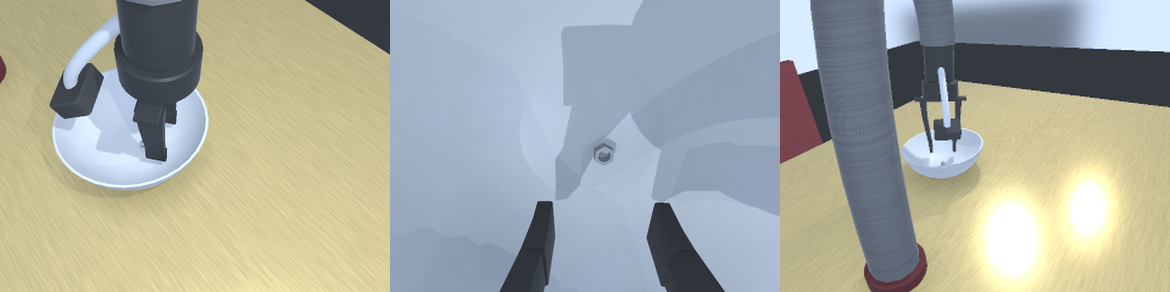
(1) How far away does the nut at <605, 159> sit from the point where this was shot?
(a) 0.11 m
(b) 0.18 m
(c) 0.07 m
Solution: a
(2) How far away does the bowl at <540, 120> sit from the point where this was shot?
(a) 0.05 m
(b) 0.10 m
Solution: b
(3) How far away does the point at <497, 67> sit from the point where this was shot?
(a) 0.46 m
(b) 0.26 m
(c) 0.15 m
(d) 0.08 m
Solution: d
